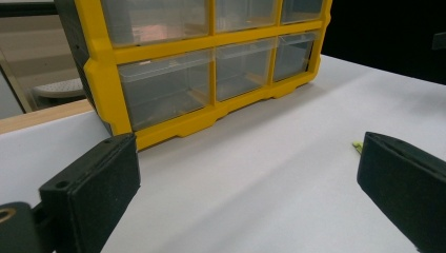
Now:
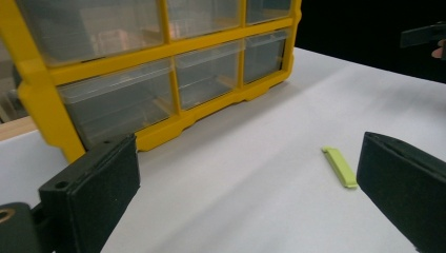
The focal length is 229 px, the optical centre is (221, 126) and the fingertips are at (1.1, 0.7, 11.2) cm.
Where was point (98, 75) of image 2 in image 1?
[150, 58]
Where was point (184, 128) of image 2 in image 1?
[218, 118]
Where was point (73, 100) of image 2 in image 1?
[129, 79]
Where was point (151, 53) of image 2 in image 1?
[197, 42]
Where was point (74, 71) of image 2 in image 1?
[132, 52]
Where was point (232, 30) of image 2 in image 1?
[268, 27]
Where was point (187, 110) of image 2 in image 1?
[221, 101]
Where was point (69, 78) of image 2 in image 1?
[128, 59]
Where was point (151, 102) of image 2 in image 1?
[186, 94]
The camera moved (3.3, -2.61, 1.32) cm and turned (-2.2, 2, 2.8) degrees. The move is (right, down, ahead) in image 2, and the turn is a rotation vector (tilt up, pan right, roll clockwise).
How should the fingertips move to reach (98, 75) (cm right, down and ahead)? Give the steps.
Same point in image 1: (150, 58)
Lens distortion: small
Without the rotation = (150, 58) rotated by (2.2, -2, -2.8) degrees = (137, 51)
Shift in x = 137 − 98 = 39 px
Pixels from centre = 137 − 221 = -84 px
Depth = (focal length × move right − pixels from centre × move ahead) / shift = (229 × 3.3 − (-84) × 1.32) / 39 = (755.7 − (-110.88)) / 39 = 866.58 / 39 = 22.2 cm
Right of the camera ≈ -12.1 cm
Down from the camera ≈ -5.0 cm
Offset = (right, down, depth) − fingertips = (-12.1, -5.0, 22.2) − (1.1, 0.7, 11.2) = (-13.2, -5.7, 11.0) cm
Between the fingers? no
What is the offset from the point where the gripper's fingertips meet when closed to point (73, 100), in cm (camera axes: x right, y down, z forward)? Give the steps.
Same point in image 1: (129, 79)
Lens distortion: small
Without the rotation = (129, 79) rotated by (2.2, -2, -2.8) degrees = (116, 74)
Shift in x = 116 − 73 = 43 px
Pixels from centre = 116 − 221 = -105 px
Depth = (focal length × move right − pixels from centre × move ahead) / shift = (229 × 3.3 − (-105) × 1.32) / 43 = (755.7 − (-138.6)) / 43 = 894.3 / 43 = 20.8 cm
Right of the camera ≈ -13.7 cm
Down from the camera ≈ -2.3 cm
Offset = (right, down, depth) − fingertips = (-13.7, -2.3, 20.8) − (1.1, 0.7, 11.2) = (-14.8, -3.0, 9.6) cm
Between the fingers? no
